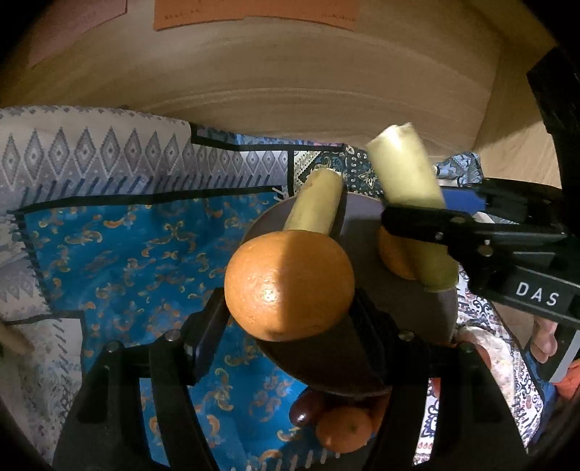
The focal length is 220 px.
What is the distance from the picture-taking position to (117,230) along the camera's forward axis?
12.3cm

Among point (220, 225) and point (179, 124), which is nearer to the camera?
point (179, 124)

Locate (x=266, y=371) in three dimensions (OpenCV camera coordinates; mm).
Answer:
(-16, 92, 129)

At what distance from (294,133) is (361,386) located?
0.249 metres

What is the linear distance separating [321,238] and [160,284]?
0.141 metres

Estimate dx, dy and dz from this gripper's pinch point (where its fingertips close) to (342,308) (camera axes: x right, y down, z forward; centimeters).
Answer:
(2.3, -0.2, -3.8)

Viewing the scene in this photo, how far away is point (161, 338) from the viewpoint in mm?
67

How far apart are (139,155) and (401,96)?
0.297 metres

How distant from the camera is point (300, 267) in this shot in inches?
3.35

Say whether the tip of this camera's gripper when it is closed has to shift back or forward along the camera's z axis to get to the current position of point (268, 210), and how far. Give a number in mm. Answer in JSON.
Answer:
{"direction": "forward", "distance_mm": 73}

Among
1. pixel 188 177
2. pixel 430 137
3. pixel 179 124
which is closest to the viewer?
pixel 179 124

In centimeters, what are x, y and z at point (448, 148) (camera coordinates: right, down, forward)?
(28.5, -15.4, 30.5)

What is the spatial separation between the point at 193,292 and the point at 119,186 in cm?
9.5

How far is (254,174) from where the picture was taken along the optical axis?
229mm

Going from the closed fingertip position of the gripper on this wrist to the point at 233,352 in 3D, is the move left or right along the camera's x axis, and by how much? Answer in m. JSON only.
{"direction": "left", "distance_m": 0.039}

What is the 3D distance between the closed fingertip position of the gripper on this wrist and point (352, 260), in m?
0.084

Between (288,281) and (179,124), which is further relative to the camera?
(179,124)

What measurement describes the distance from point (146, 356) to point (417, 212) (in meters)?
0.137

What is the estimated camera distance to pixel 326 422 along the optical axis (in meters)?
0.090

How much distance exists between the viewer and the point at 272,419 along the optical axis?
10.5 centimetres

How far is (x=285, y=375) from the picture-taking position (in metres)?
0.128

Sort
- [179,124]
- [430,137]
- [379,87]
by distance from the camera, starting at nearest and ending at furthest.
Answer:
[179,124] < [379,87] < [430,137]

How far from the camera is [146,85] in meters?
0.148

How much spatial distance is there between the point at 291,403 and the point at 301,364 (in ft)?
0.100

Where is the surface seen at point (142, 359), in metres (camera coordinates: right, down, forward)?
(-0.054, 0.046, 0.059)

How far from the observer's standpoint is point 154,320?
0.135 metres

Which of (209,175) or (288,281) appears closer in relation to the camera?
(288,281)
